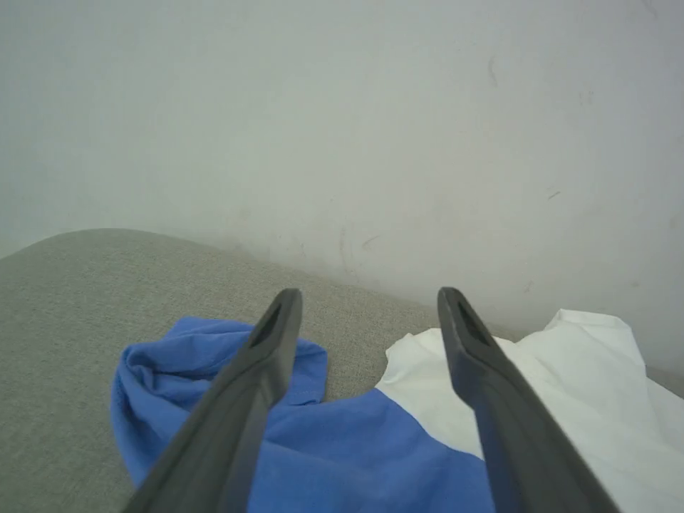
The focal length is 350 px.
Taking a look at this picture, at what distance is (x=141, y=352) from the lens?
22.2 centimetres

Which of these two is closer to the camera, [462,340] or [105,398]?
[462,340]

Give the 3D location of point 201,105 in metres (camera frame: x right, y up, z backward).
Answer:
(-0.174, 0.187, -0.455)

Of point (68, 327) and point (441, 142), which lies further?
point (441, 142)

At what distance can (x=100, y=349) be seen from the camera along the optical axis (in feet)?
0.870

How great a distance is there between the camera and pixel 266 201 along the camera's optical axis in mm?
500

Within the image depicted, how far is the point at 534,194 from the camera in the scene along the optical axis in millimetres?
394

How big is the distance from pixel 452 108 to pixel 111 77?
428 millimetres

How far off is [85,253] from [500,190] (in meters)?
0.448

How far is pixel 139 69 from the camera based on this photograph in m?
0.453

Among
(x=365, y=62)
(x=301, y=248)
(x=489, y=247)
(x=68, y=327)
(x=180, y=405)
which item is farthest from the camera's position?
(x=301, y=248)

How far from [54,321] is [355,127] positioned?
0.332 m

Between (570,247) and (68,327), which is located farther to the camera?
(570,247)

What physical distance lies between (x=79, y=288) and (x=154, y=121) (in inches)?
10.18

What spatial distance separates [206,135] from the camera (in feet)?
1.553

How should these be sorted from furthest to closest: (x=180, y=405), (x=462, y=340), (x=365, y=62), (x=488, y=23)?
1. (x=365, y=62)
2. (x=488, y=23)
3. (x=180, y=405)
4. (x=462, y=340)

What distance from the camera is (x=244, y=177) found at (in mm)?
489

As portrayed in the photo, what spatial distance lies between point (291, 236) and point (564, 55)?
39.0 cm

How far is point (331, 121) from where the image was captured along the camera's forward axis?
419 mm

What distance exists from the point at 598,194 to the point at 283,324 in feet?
1.387

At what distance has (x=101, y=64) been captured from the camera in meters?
0.463

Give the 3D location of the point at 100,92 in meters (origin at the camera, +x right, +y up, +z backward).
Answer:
(-0.313, 0.214, -0.483)

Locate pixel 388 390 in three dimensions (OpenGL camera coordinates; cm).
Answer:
(3.3, -9.5, -25.3)
